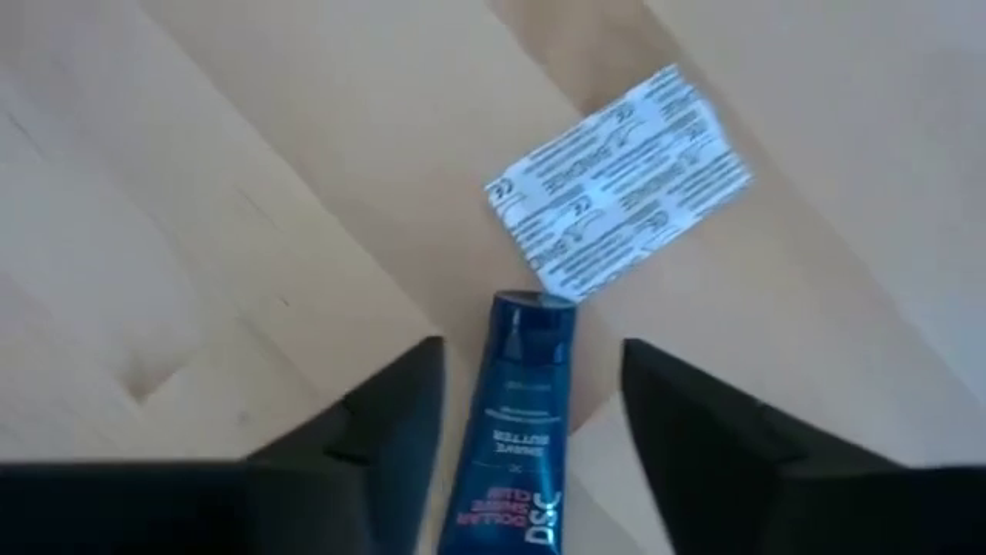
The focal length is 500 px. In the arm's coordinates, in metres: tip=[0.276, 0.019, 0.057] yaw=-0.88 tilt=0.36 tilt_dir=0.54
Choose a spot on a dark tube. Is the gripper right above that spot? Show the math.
Dark tube: at (516, 417)
Where the gripper would land: (515, 333)
Error right in the picture ≈ 0.000 m
Error up in the picture ≈ -0.026 m
Picture right, in the arm's axes = (cos(yaw), sin(yaw)) = (cos(-0.88), sin(-0.88)) = (0.637, -0.771)
Picture up, in the arm's axes = (-sin(yaw), cos(yaw)) = (0.771, 0.637)
Move = error right × picture right + error up × picture up = 0.000 × (0.637, -0.771) + (-0.026) × (0.771, 0.637) = (-0.020, -0.017) m
Target = tip + move = (0.276, 0.019) + (-0.020, -0.017) = (0.256, 0.002) m
Length of the move = √((-0.020)² + (-0.017)²) = 0.026 m
Lined up (within 0.02 m)? 0.026 ≥ 0.02, so no
